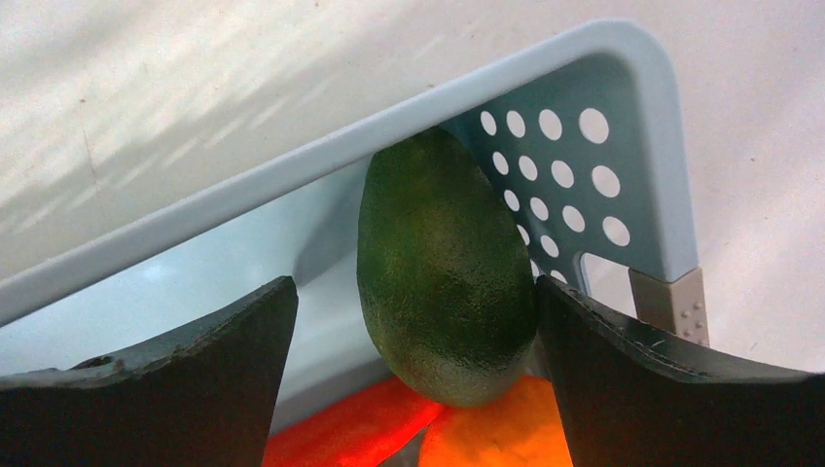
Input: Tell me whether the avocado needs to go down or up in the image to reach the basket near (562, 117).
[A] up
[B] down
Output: A
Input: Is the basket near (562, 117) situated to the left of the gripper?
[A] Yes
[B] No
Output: B
